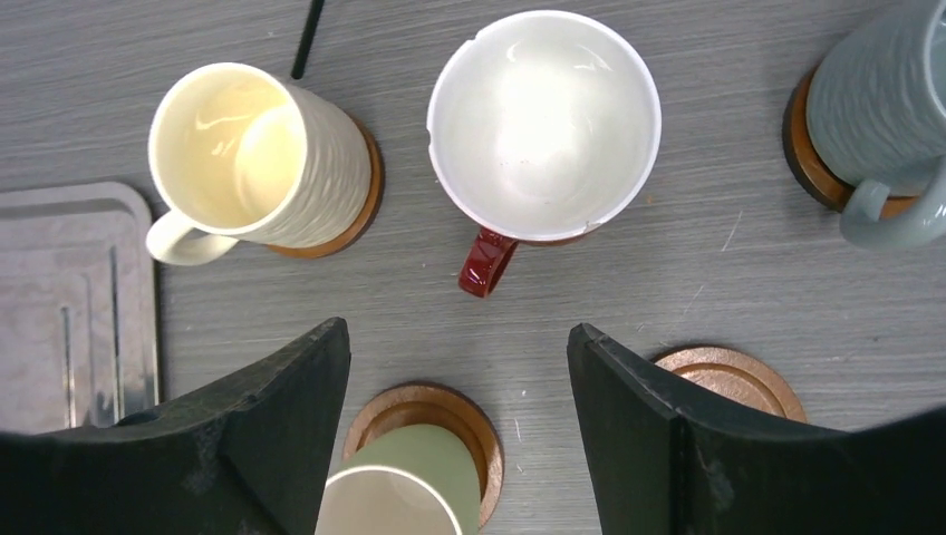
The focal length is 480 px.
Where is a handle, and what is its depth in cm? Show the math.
Location: (494, 247)
Opposite edges: (471, 292), (500, 234)
Size in pixels = sqrt((500 - 471)**2 + (292 - 234)**2) = 65 px
True size ~ 3.4 cm
Distance from the camera = focal length * true size / size in pixels = 480 * 3.4 / 65 = 25.1 cm
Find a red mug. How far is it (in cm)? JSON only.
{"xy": [543, 112], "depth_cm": 29.0}
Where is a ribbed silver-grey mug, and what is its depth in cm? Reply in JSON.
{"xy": [875, 119], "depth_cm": 23.2}
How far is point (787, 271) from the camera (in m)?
0.294
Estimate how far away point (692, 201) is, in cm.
30.3
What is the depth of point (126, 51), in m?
0.366
